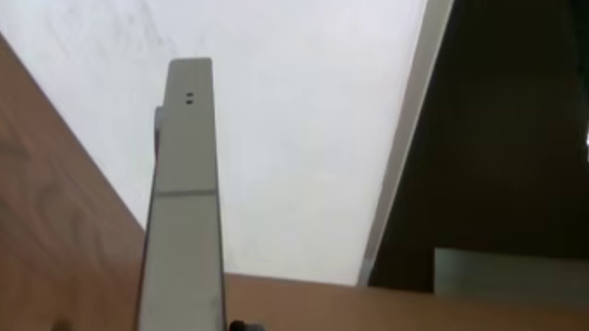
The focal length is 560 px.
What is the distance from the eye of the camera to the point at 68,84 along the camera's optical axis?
0.535 metres

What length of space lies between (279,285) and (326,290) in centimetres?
8.8

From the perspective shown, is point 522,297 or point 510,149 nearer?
point 522,297

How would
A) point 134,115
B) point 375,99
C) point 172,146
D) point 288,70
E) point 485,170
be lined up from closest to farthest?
1. point 172,146
2. point 288,70
3. point 375,99
4. point 134,115
5. point 485,170

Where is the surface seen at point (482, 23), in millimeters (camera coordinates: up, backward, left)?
(333, -1376, -432)

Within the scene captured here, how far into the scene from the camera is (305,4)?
420mm

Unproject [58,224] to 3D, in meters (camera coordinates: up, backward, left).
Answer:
(-0.067, -0.607, 0.267)

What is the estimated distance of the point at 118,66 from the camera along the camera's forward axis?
1.658 ft

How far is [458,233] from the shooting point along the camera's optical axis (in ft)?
3.626

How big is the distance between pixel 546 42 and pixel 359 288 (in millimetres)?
733

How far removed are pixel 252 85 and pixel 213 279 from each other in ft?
1.488

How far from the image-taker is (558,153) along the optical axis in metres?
1.166

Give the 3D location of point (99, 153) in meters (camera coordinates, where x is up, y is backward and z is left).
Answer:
(0.015, -0.674, 0.242)

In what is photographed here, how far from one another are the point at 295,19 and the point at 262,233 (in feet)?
1.619

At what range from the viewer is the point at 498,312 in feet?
3.348

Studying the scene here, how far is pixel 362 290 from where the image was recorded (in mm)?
1065

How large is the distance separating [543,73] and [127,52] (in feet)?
3.432

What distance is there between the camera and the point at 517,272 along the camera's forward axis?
3.523 ft

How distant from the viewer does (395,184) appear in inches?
27.05

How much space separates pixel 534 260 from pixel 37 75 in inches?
36.02

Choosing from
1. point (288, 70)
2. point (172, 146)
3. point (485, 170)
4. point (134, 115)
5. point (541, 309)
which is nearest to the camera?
point (172, 146)

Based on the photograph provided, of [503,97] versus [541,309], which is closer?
[541,309]
